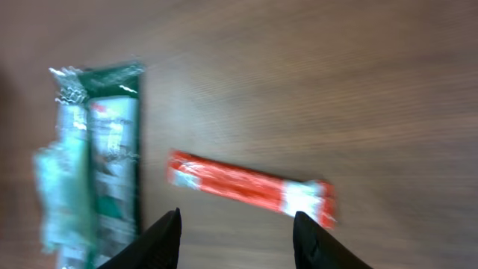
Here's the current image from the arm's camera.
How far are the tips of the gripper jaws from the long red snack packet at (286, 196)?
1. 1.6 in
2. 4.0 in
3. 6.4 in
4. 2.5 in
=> 2
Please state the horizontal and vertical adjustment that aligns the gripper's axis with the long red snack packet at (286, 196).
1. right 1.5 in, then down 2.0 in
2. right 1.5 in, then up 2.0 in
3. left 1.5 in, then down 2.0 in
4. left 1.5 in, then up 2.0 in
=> 1
